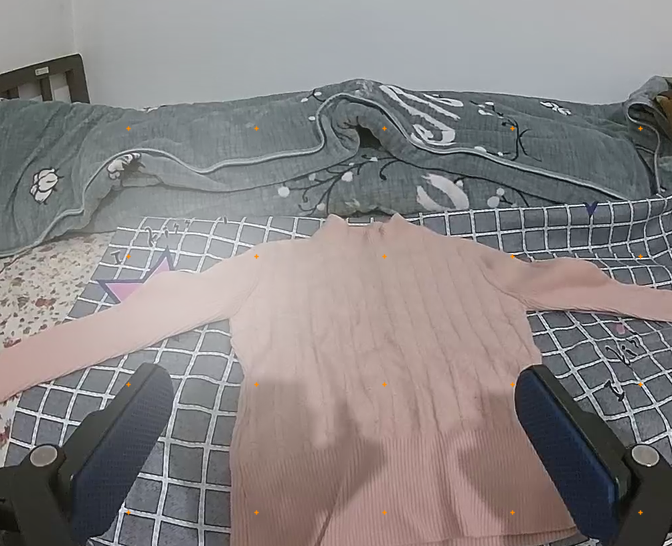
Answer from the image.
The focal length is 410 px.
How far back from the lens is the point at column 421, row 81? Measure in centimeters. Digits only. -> 94.1
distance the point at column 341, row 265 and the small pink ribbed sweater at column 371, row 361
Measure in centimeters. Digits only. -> 19.2
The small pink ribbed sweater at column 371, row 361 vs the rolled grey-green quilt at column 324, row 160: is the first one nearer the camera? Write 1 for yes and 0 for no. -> 1
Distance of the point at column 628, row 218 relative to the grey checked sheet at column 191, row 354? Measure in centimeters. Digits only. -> 71.2
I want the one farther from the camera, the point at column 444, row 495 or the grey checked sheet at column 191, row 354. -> grey checked sheet at column 191, row 354
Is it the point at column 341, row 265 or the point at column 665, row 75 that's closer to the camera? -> point at column 341, row 265
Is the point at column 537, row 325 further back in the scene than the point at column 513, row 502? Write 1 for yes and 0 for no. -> 1
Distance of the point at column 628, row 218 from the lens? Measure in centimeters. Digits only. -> 58.3
